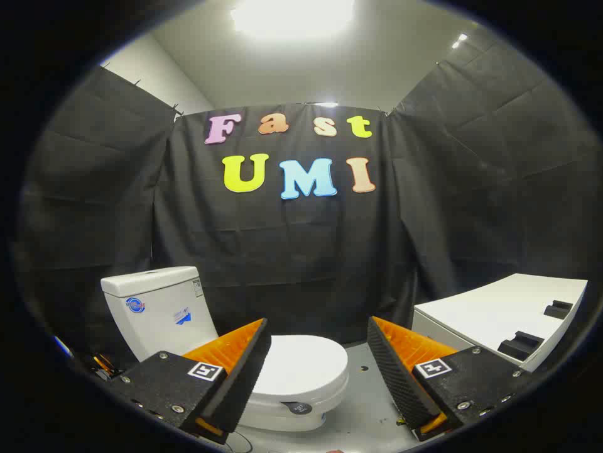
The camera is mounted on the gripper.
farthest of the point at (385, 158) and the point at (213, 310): the point at (385, 158)
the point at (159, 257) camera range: 107 cm
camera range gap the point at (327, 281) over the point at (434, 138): 35 cm
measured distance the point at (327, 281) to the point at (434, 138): 120 cm
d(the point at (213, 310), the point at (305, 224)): 91 cm
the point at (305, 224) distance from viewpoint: 126 cm
